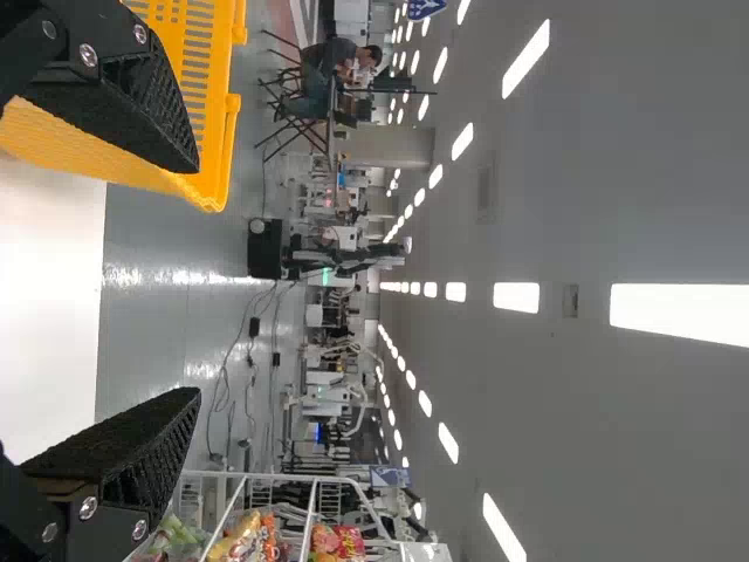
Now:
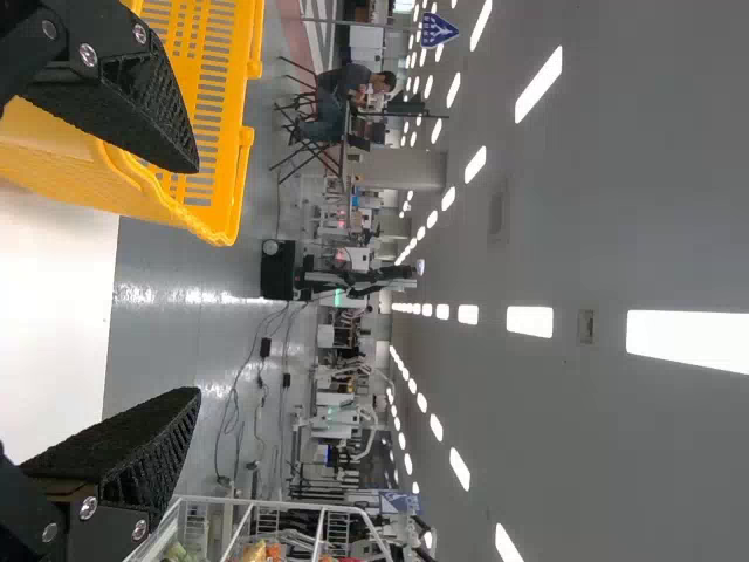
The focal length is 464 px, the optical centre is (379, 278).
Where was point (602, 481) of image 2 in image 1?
[585, 450]
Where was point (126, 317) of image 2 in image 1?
[115, 298]
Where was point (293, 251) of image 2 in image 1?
[280, 230]
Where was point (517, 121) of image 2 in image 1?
[504, 96]
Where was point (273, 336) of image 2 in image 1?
[261, 316]
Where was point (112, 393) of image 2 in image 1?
[105, 376]
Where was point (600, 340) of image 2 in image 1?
[585, 314]
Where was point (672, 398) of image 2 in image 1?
[653, 369]
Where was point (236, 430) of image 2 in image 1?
[228, 408]
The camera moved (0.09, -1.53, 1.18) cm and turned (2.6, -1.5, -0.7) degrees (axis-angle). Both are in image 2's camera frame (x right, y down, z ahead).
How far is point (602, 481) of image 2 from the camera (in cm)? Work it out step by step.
In image 1: (585, 450)
Lens distortion: small
Without the rotation = (585, 450) rotated by (-2.6, 1.5, 0.7) degrees = (601, 479)
Shift in y = 479 - 481 = -2 px, too small to triangulate
Depth: about 312.3 cm
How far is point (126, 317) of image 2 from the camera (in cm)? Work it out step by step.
In image 1: (115, 298)
Lens distortion: small
Without the rotation = (115, 298) rotated by (-2.6, 1.5, 0.7) degrees = (130, 316)
Shift in x = 130 - 126 = 4 px, too small to triangulate
Depth: about 204.9 cm
